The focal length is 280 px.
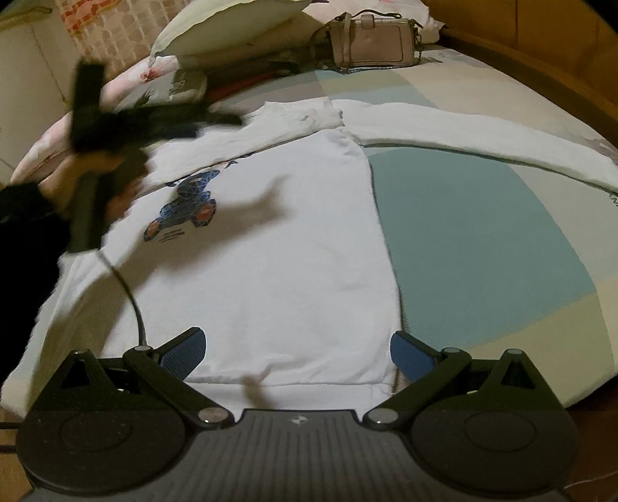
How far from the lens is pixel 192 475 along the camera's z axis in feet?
0.122

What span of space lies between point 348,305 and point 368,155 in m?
0.190

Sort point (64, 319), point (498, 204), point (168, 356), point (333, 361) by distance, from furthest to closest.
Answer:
1. point (64, 319)
2. point (498, 204)
3. point (333, 361)
4. point (168, 356)

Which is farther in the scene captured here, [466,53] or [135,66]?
[135,66]

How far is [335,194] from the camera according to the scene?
0.270 metres

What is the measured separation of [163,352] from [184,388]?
0.124ft

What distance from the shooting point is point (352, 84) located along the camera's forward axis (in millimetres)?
486

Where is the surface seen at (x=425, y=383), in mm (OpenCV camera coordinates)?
(34, 32, 69)

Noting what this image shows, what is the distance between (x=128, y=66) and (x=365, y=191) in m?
2.721

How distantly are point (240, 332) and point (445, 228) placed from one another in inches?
7.22

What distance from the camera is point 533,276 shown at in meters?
0.168

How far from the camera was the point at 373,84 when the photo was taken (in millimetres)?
469

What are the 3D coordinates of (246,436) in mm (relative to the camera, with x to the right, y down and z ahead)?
(-11, 34, 50)

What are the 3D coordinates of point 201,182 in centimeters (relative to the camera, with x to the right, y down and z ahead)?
(-12.8, -11.0, 35.0)

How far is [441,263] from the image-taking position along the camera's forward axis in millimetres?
198

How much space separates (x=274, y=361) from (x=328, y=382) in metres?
0.039

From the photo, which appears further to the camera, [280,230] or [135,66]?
[135,66]

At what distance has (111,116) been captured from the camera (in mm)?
201

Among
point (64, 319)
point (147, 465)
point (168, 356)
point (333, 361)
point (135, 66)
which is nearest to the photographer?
point (147, 465)

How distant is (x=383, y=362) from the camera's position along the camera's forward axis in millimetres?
166

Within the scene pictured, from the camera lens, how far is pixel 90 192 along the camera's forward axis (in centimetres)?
22.1

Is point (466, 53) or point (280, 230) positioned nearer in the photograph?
point (280, 230)

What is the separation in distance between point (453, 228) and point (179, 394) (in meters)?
0.228
